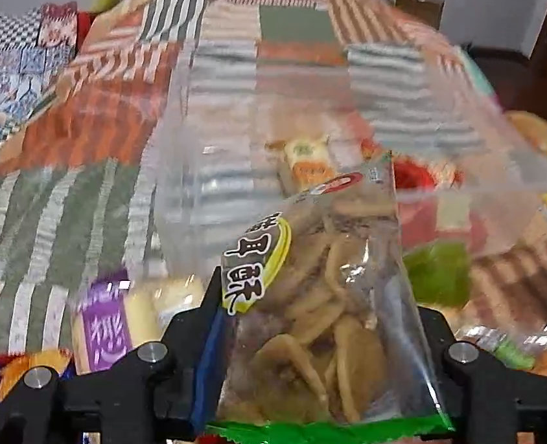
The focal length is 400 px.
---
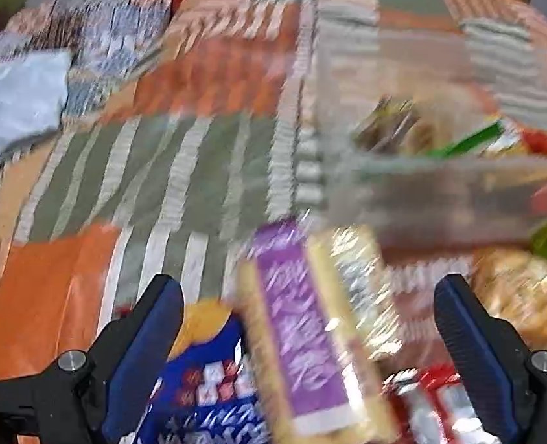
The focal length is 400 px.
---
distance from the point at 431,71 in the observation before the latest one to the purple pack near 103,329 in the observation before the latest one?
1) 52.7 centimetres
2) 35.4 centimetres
1
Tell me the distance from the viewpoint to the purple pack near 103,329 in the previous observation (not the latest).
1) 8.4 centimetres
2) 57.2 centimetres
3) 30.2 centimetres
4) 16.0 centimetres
4
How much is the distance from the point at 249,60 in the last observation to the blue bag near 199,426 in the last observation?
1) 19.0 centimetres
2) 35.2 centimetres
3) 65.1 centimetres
2
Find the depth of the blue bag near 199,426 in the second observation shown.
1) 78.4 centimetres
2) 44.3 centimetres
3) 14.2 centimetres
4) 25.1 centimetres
3
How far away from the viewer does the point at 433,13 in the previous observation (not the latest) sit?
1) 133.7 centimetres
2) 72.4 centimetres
1
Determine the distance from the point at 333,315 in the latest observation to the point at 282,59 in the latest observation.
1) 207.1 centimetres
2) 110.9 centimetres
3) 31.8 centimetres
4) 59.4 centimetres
3
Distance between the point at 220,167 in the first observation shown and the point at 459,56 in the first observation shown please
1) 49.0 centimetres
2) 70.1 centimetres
1
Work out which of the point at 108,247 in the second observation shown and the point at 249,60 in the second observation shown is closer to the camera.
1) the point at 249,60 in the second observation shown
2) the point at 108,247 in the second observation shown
2
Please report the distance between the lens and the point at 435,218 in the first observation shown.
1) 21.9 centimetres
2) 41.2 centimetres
1
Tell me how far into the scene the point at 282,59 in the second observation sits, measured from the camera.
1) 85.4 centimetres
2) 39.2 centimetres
2
